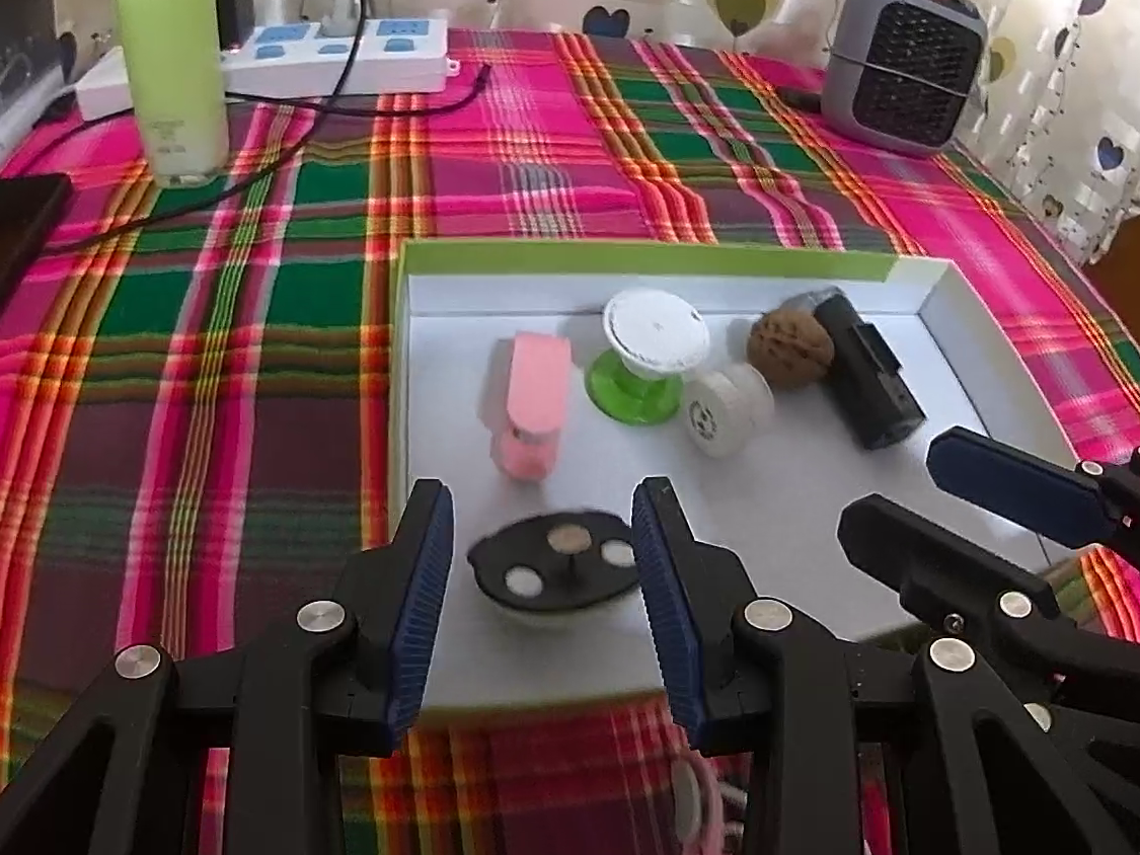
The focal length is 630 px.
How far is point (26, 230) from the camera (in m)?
0.215
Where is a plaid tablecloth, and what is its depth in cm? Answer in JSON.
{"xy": [217, 379], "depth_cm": 19.6}
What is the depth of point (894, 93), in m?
0.356
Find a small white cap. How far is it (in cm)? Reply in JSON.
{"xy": [728, 409], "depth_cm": 18.0}
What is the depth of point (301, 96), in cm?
33.5
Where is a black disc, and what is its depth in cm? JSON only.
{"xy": [555, 566], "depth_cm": 14.7}
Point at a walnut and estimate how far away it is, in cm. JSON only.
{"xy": [788, 348], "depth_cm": 20.6}
